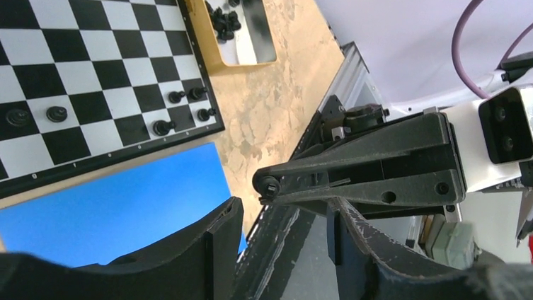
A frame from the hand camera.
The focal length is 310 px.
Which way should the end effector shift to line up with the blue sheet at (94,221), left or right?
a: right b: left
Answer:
b
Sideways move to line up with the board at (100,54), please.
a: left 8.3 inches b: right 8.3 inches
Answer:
a
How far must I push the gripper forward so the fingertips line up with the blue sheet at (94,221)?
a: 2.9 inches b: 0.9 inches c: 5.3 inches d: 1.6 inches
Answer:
a
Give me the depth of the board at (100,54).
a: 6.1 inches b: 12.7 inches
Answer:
b
